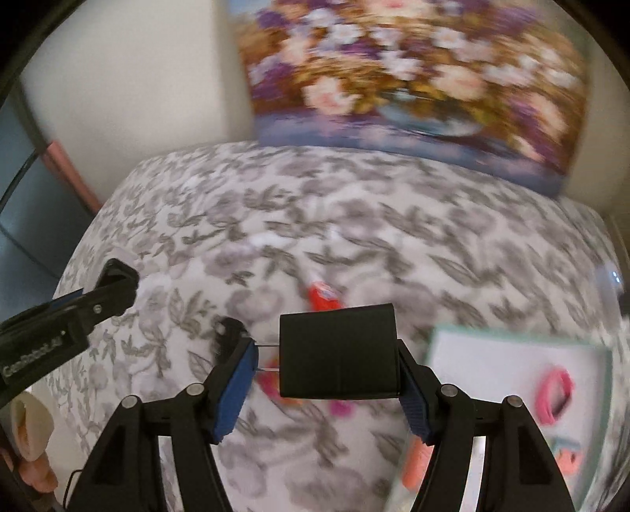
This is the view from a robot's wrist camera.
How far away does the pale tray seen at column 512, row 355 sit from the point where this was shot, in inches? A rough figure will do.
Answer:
It's 7 in away.
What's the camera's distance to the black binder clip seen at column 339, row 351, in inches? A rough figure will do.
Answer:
I'd estimate 4 in.
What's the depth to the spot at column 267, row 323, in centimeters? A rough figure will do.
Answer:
I'd estimate 25 cm.
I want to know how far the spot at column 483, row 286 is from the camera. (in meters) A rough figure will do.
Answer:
Maybe 0.23 m.
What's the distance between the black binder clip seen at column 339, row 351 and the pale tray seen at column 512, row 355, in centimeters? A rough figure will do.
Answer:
My estimate is 22 cm.
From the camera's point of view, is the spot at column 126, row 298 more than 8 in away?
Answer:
nope
